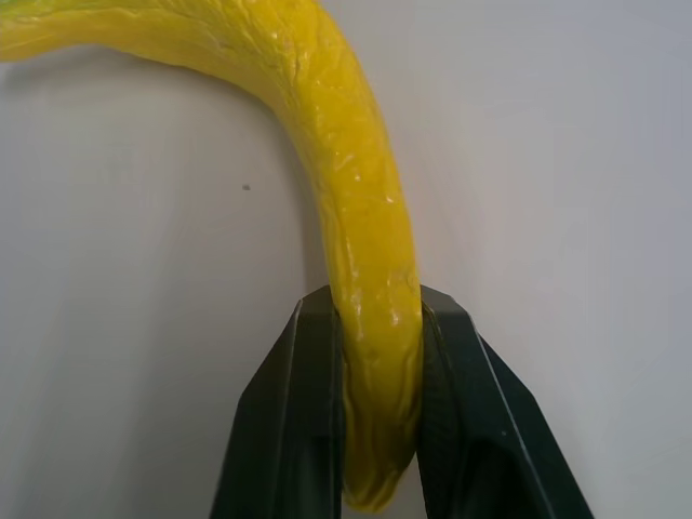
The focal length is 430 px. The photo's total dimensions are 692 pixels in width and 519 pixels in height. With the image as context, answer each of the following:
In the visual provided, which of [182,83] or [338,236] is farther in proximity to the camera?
[182,83]

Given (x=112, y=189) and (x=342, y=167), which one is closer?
(x=342, y=167)

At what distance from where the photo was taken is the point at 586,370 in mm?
97

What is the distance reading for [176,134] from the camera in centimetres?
12.6

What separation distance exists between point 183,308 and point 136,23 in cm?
7.0

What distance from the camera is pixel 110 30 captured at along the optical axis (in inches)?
4.16

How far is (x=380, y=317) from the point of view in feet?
0.233

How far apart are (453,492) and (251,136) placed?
0.335ft

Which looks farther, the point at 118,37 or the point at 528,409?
the point at 118,37

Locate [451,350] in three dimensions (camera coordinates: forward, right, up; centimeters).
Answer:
(6.4, 1.7, -1.4)

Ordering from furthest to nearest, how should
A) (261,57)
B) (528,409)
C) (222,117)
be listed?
(222,117) → (261,57) → (528,409)

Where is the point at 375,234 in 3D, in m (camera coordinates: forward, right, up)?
(0.074, 0.006, 0.004)

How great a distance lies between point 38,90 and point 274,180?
0.086m

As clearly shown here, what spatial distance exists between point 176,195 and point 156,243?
15 mm

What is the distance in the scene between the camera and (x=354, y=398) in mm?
72

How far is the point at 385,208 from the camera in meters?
0.075

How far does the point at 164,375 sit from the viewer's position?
0.100m

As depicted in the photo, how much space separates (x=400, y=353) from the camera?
0.231ft

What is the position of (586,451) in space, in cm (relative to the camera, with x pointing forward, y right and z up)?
(9.0, 5.3, -4.1)

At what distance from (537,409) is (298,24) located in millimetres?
80

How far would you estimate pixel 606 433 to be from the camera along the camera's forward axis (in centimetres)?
9.2

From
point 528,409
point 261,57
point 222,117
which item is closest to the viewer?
point 528,409

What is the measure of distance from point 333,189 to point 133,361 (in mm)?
66
